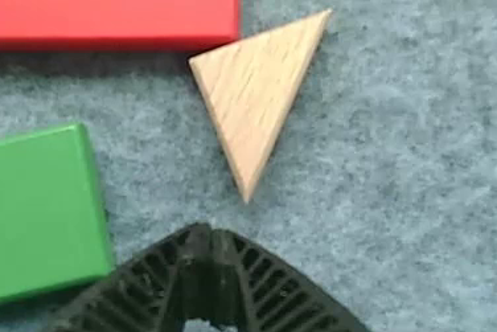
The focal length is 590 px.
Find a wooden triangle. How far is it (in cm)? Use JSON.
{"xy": [251, 77], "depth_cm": 13.1}
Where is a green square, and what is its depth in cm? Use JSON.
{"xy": [16, 203], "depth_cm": 12.8}
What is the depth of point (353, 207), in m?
0.138
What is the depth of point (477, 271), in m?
0.136
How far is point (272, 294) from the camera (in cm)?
10.0
